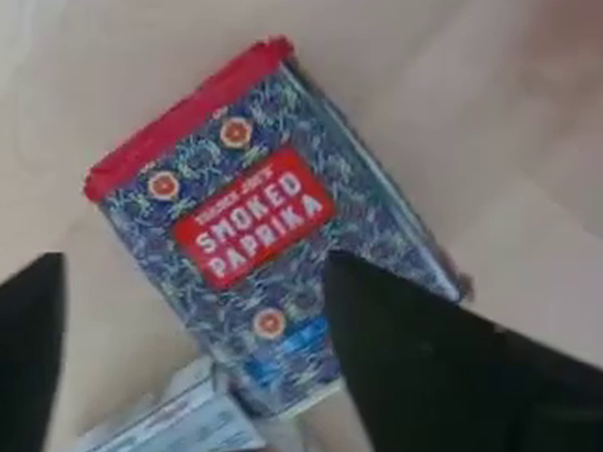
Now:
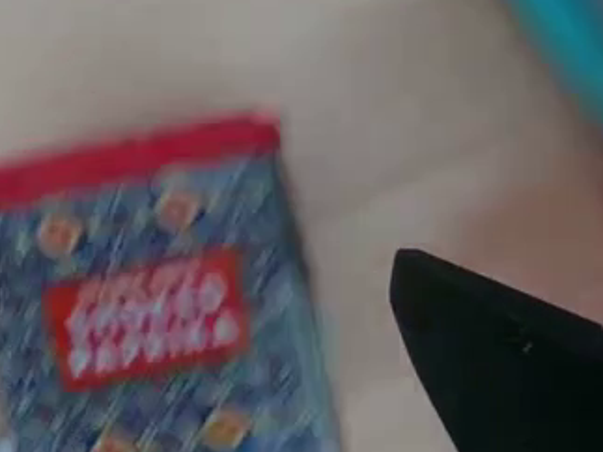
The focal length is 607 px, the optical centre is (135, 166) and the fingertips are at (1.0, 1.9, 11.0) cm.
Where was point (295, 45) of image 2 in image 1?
out of view
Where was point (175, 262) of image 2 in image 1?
[252, 169]
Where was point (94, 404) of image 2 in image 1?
[242, 290]
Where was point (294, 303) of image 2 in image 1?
[357, 164]
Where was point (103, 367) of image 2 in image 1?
[237, 262]
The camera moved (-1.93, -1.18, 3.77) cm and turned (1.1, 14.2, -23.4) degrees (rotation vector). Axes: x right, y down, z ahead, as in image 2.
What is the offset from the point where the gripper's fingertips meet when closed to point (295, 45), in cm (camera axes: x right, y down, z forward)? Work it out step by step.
Same point in image 1: out of view, so can't triangulate
Depth ≈ 15.6 cm
Right of the camera = (x - centre x) × depth / focal length = (295 - 135) × 15.6 / 607 = 4.1 cm
Down from the camera = (y - centre y) × depth / focal length = (45 - 166) × 15.6 / 607 = -3.1 cm
Offset = (right, down, depth) - fingertips = (4.1, -3.1, 15.6) - (1.0, 1.9, 11.0) = (3.1, -5.0, 4.6) cm
Would closing now pinch that exact spot? no
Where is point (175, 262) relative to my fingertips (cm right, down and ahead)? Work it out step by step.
Same point in image 1: (252, 169)
Lens distortion: small
With the camera's turn undone = (252, 169) rotated by (-1.1, -14.2, 23.4) degrees = (91, 196)
Disparity in x = 91 - 175 = -84 px
Pixels from centre = 91 - 135 = -44 px
Depth = (focal length × move right - pixels from centre × move ahead) / disparity = (607 × (-1.93) - (-44) × 3.77) / (-84) = (-1171.51 - (-165.88)) / (-84) = -1005.63 / (-84) = 12.0 cm
Right of the camera = (x - centre x) × depth / focal length = (175 - 135) × 12.0 / 607 = 0.8 cm
Down from the camera = (y - centre y) × depth / focal length = (262 - 166) × 12.0 / 607 = 1.9 cm
Offset = (right, down, depth) - fingertips = (0.8, 1.9, 12.0) - (1.0, 1.9, 11.0) = (-0.2, 0.0, 1.0) cm
Would closing now pinch that exact spot? maybe
